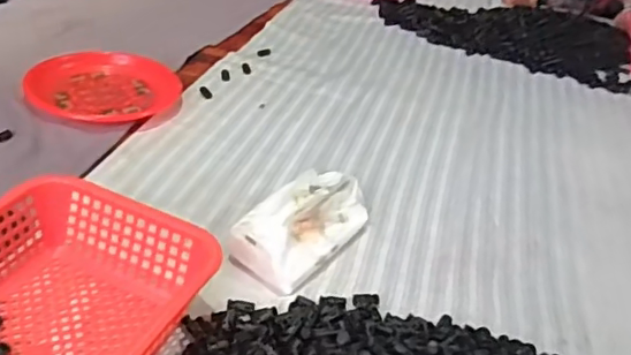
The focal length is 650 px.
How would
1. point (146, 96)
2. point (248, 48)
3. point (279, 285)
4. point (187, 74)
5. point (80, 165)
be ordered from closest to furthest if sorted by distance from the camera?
point (279, 285)
point (80, 165)
point (146, 96)
point (187, 74)
point (248, 48)

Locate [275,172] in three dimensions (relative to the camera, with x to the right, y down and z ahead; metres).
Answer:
(-0.055, -0.007, 0.840)

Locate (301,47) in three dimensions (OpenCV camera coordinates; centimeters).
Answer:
(-3.3, -24.0, 121.6)

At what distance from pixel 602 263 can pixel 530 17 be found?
0.718 m

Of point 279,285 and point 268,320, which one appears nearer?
point 268,320

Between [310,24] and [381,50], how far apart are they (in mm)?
155

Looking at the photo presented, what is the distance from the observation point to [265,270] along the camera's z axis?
658 mm

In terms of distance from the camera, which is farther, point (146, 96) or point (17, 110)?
point (146, 96)

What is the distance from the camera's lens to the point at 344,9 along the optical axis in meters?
1.425

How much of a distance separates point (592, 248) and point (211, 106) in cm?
52.7

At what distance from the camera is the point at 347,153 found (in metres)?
0.909

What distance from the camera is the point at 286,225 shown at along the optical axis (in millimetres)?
663

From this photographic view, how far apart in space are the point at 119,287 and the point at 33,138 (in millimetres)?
279

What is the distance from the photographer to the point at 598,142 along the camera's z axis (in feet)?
3.568

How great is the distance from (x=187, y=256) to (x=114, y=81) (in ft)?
1.488

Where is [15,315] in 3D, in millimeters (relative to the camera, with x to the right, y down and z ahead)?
(-273, 125, 559)

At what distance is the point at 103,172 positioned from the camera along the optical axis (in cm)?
75.6

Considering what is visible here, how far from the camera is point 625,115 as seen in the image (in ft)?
3.958

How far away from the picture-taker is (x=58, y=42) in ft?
3.456

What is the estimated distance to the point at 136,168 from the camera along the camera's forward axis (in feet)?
2.548

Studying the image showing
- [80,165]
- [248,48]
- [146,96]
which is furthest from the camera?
[248,48]

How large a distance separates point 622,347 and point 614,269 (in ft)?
0.442

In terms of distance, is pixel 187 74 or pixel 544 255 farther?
pixel 187 74
